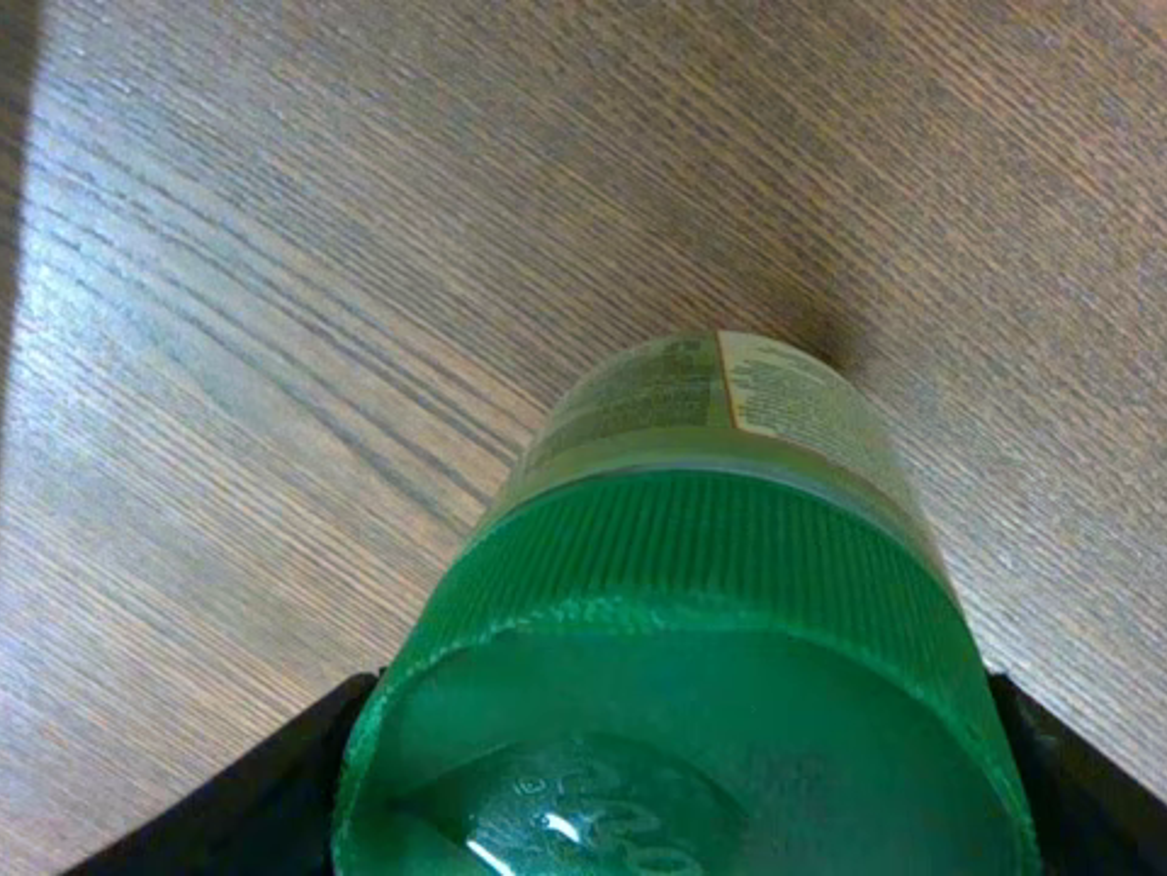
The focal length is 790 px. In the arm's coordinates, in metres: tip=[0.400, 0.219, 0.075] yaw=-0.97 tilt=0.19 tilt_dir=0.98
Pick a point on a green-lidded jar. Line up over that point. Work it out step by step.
Green-lidded jar: at (679, 702)
Going straight down, the gripper lands at: (662, 725)
Offset right in the picture ~ 0.004 m
Offset up in the picture ~ 0.019 m
Picture right, in the arm's axes = (cos(yaw), sin(yaw)) = (cos(-0.97), sin(-0.97)) = (0.565, -0.825)
Picture up, in the arm's axes = (-sin(yaw), cos(yaw)) = (0.825, 0.565)
Move = offset right * picture right + offset up * picture up = 0.004 * (0.565, -0.825) + 0.019 * (0.825, 0.565) = (0.018, 0.007) m
Goal = tip + move = (0.400, 0.219) + (0.018, 0.007) = (0.418, 0.226) m
Length of the move = sqrt(0.018**2 + 0.007**2) = 0.019 m
Lined up before moving (within 0.02 m)? 0.019 < 0.02, so yes
